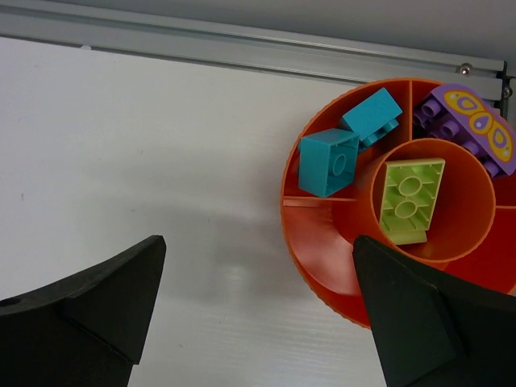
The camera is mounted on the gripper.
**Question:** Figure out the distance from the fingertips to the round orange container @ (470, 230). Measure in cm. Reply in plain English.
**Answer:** Close to 11.1cm.

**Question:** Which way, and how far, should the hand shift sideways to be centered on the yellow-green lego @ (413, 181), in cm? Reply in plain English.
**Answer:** Roughly 8.8cm to the right.

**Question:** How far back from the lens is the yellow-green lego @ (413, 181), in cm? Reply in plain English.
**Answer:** The yellow-green lego @ (413, 181) sits about 17.9cm away.

